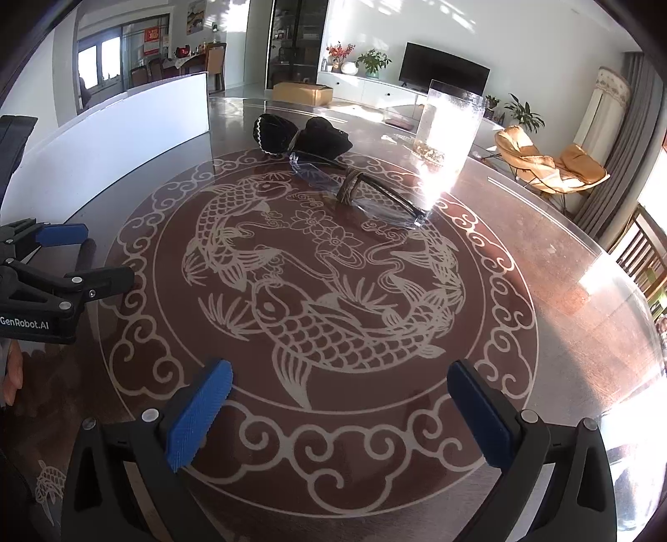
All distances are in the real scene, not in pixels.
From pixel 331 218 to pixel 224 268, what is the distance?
0.08m

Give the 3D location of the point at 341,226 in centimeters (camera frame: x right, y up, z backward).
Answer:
(0.1, 4.1, -17.2)

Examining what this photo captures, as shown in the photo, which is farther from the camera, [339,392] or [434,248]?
[434,248]

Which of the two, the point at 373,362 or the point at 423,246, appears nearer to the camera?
the point at 373,362

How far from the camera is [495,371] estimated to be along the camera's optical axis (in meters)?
0.12

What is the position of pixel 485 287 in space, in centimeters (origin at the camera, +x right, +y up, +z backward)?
(9.8, -0.1, -15.2)

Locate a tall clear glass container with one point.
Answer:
(448,124)

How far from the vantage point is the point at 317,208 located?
182 millimetres

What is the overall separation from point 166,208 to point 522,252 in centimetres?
31.1

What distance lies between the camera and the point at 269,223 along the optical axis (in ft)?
0.55

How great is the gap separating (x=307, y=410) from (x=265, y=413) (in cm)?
1.7

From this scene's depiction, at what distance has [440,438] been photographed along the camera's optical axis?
0.09 metres

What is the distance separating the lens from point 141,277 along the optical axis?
0.12 meters

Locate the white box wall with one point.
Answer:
(125, 137)

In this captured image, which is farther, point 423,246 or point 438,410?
point 423,246

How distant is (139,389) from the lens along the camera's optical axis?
86mm

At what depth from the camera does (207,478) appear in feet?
0.23

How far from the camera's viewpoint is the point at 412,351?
0.12 meters

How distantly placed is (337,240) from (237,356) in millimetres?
94
